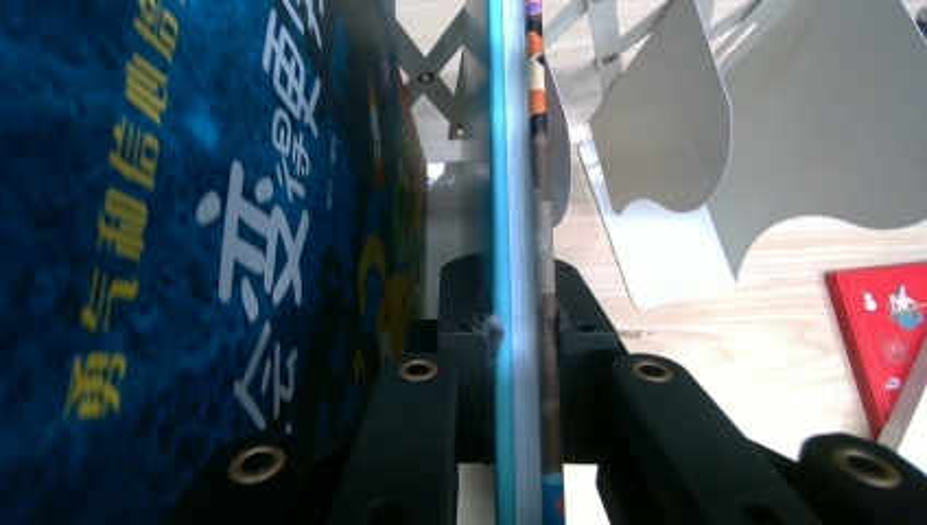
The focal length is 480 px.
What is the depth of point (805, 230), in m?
0.37
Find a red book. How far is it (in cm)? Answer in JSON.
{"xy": [879, 292], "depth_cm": 35.6}
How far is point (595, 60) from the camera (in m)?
0.28
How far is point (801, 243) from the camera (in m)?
0.37
